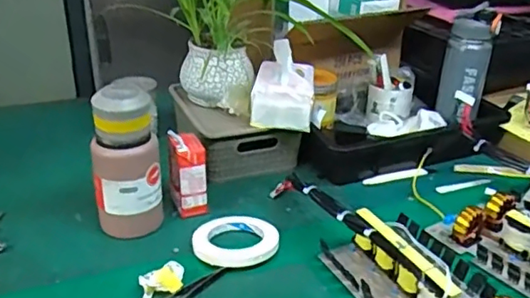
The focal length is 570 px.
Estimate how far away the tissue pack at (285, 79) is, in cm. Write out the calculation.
Edges: (284, 38), (284, 129)
True size ≈ 14.9 cm
Size in pixels = 129 − 38 = 91 px
Distance from the camera = focal length × true size / size in pixels = 570 × 14.9 / 91 = 93.3 cm
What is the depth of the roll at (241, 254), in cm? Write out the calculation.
Edges: (191, 242), (279, 242)
True size ≈ 12.0 cm
Size in pixels = 279 − 191 = 88 px
Distance from the camera = focal length × true size / size in pixels = 570 × 12.0 / 88 = 77.7 cm
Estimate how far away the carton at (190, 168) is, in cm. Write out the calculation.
Edges: (186, 132), (190, 217)
True size ≈ 12.3 cm
Size in pixels = √((190 − 186)² + (217 − 132)²) = 85 px
Distance from the camera = focal length × true size / size in pixels = 570 × 12.3 / 85 = 82.5 cm
